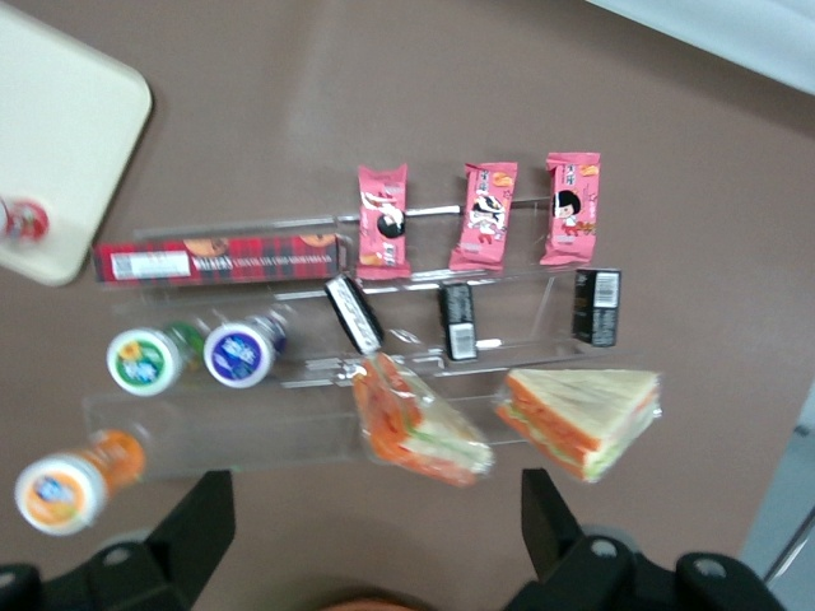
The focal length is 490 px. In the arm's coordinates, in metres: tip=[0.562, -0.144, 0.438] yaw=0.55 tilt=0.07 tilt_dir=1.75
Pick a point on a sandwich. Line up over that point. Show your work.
Sandwich: at (583, 413)
Where the gripper would land: (398, 326)
Offset right in the image: about 0.143 m
Offset up in the image: about -0.046 m
Image right, in the arm's axes = (cos(yaw), sin(yaw)) = (cos(0.55), sin(0.55)) = (0.853, 0.523)
Image up, in the arm's axes = (-sin(yaw), cos(yaw)) = (-0.523, 0.853)
Move = offset right * image right + offset up * image up = 0.143 * (0.853, 0.523) + (-0.046) * (-0.523, 0.853) = (0.146, 0.036) m
New position = tip + move = (0.562, -0.144) + (0.146, 0.036) = (0.708, -0.108) m
Length of the move = sqrt(0.146^2 + 0.036^2) = 0.150 m
Lined up to begin with (within 0.02 m)? 0.150 >= 0.02, so no
